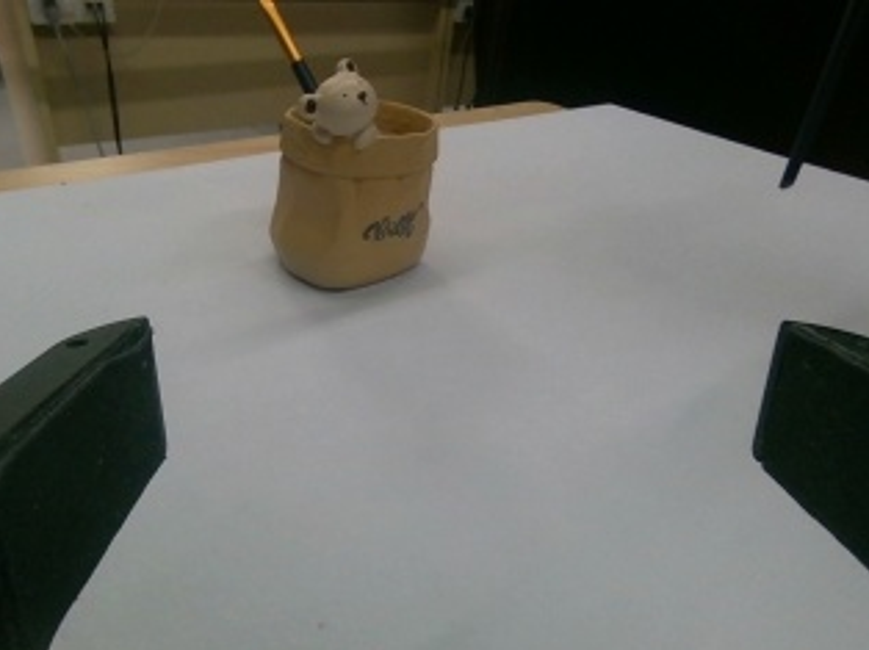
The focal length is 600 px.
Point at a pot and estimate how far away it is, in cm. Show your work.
Location: (352, 195)
Endpoints: (345, 288), (365, 79)
Size in pixels = √((365 - 345)² + (288 - 79)²) = 210 px
Physical size ≈ 9.7 cm
Distance = focal length × physical size / size in pixels = 600 × 9.7 / 210 = 27.7 cm
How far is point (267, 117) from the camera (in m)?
1.727
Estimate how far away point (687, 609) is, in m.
0.176
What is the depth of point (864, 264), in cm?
39.0
